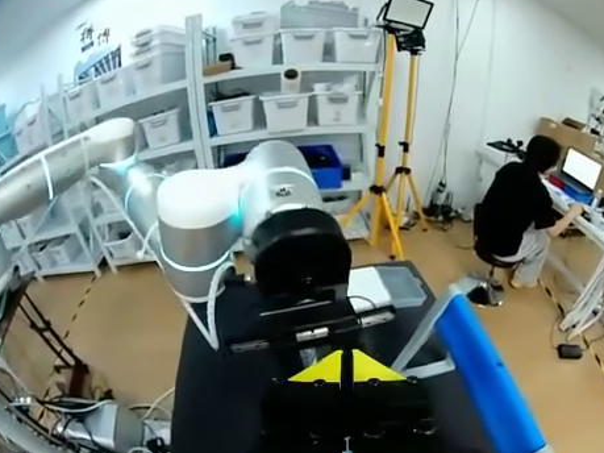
Say which is more distant from the camera: the spot at x=198, y=62 or the spot at x=354, y=159. Answer in a sentence.
The spot at x=354, y=159 is farther.
depth of the spot at x=288, y=73
A rough figure will do. Tell me briefly.
1.4 meters, roughly.
How far does the spot at x=505, y=58 lie from the point of view of this shot? A rough figure will do. Tell me briefly.
1.8 meters, roughly.
What distance separates the spot at x=198, y=62 from the spot at x=148, y=340? A rough figure will do. Tell me briefly.
~1.8 meters
Kindly provide the distance between the spot at x=505, y=58 and the spot at x=290, y=321. A rough figure will do. Tell me briefly.
~3.1 meters
